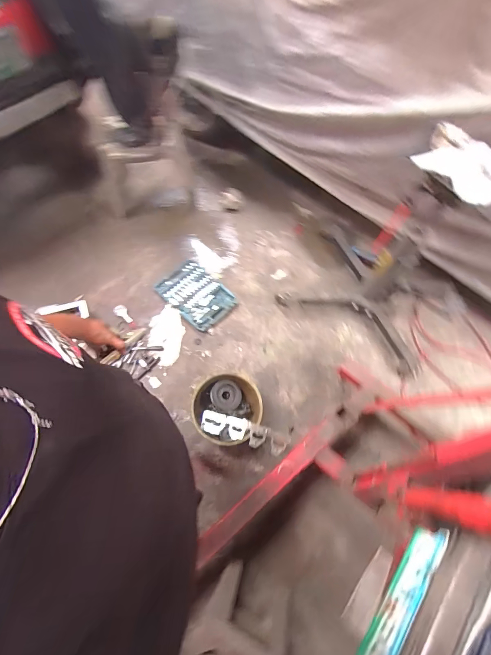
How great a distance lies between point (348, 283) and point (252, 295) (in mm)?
552

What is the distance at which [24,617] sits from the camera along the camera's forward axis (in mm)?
167

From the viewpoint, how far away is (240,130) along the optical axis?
196.0cm

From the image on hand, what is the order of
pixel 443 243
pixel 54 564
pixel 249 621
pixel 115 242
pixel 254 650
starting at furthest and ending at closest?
pixel 115 242, pixel 443 243, pixel 249 621, pixel 254 650, pixel 54 564

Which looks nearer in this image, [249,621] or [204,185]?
[249,621]

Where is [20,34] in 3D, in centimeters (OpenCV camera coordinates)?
(-82.1, -107.1, 119.9)

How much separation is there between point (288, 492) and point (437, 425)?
77.4 centimetres

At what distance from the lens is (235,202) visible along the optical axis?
2068mm

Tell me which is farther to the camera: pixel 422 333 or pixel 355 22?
pixel 422 333

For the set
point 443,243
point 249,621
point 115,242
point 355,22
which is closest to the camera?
point 249,621

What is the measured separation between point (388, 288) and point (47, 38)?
6.005 feet

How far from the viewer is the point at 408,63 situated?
4.437ft

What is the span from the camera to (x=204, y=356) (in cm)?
166.0

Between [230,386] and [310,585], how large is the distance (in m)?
0.869

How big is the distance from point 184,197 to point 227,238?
0.386m

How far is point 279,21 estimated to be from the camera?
4.673ft

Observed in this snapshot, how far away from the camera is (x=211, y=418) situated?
56.73 inches

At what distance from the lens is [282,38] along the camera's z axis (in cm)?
145.3

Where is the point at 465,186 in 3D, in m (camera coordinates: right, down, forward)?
(0.708, -0.453, 1.057)

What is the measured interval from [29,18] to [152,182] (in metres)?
0.924

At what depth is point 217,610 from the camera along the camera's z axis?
114.2 cm

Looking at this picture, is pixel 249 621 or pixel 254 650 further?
pixel 249 621

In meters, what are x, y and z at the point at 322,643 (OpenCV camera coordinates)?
(0.281, 1.159, 1.207)
